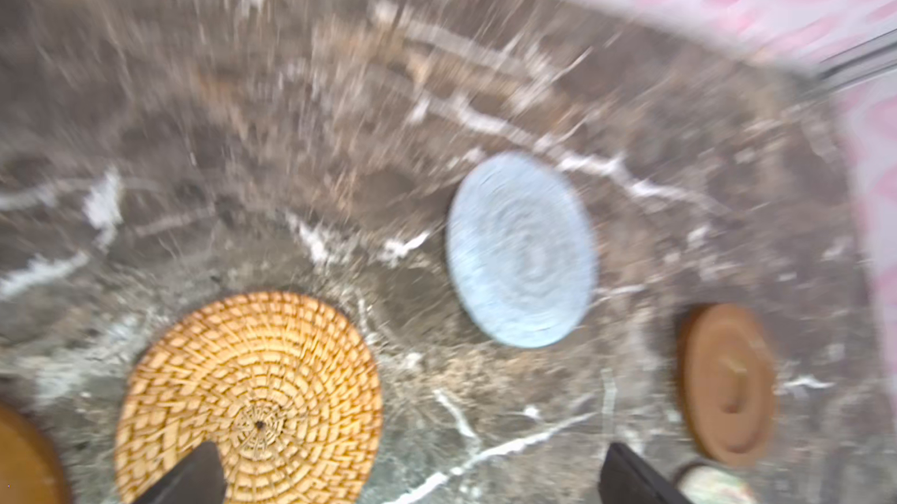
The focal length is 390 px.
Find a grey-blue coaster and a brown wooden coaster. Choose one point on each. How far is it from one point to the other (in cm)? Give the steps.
Grey-blue coaster: at (521, 242), depth ≈ 23.1 cm
Brown wooden coaster: at (728, 398), depth ≈ 28.5 cm
Offset in the image plane ≈ 20.0 cm
Depth offset = 28.5 - 23.1 = 5.4 cm
Straight-line distance = √(offset in the image plane² + depth offset²) = √(20.0² + 5.4²) = 20.7 cm
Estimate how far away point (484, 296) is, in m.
0.215
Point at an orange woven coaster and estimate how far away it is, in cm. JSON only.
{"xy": [259, 379], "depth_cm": 16.8}
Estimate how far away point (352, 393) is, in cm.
18.2
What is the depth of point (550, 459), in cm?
22.6
